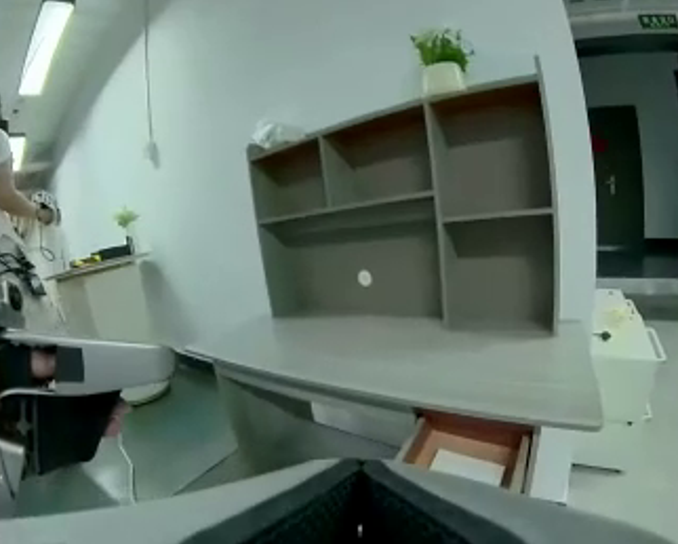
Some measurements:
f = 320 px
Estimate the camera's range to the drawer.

48.2 cm

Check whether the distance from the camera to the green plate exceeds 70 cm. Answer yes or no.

I can't tell, because I don't see any green plate.

